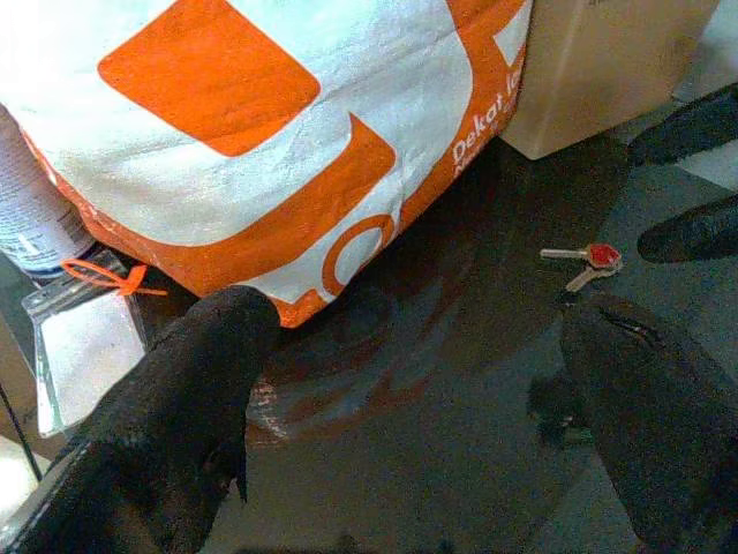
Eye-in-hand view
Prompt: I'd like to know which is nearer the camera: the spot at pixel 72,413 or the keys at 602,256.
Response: The spot at pixel 72,413.

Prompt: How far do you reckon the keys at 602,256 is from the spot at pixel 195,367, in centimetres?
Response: 31.4 cm.

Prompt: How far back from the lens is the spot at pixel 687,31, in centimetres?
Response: 38.2 cm.

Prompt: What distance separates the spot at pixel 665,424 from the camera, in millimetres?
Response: 69 mm.

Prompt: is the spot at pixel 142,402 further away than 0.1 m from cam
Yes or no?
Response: No.

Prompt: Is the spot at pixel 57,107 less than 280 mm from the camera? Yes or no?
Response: Yes.

